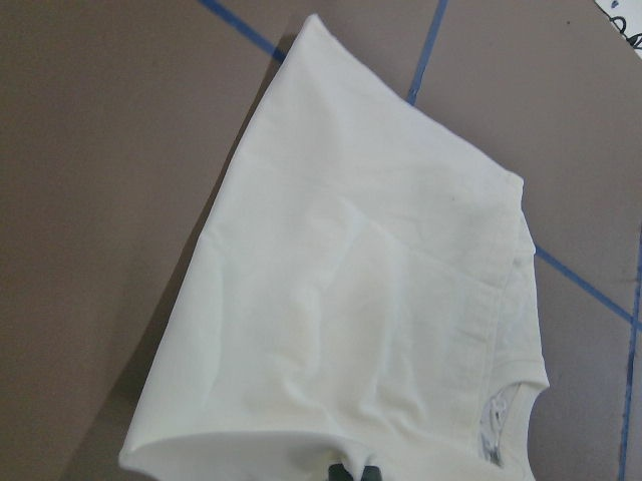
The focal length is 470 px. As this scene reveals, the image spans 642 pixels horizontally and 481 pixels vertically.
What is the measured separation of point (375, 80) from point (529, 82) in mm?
240

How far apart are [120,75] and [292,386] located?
0.770 ft

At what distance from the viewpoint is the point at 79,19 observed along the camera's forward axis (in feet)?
0.978

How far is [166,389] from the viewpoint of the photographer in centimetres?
26.7

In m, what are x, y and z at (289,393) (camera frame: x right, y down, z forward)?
(-0.021, 0.100, 0.309)

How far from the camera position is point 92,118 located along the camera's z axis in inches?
11.54

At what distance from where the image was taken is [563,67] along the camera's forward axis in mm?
585

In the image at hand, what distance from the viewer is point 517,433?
1.366ft

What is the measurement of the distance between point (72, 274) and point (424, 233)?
27.3cm

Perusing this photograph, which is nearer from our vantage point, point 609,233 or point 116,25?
point 116,25

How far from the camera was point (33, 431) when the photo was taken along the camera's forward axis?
0.818ft

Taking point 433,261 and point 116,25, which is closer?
point 116,25

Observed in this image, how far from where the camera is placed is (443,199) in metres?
0.420

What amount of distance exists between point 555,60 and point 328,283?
0.448 meters

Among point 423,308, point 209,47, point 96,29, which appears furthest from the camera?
point 423,308

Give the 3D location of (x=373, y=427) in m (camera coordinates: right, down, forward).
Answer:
(0.038, 0.135, 0.342)

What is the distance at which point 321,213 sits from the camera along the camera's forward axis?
1.162 feet

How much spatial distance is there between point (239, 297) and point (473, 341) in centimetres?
22.0

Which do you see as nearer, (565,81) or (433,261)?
(433,261)

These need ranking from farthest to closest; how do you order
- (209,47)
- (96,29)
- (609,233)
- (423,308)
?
(609,233)
(423,308)
(209,47)
(96,29)

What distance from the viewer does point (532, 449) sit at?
43.9cm

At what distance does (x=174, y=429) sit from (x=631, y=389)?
1.729 ft

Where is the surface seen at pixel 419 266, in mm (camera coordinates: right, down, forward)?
(84, 20, 400)
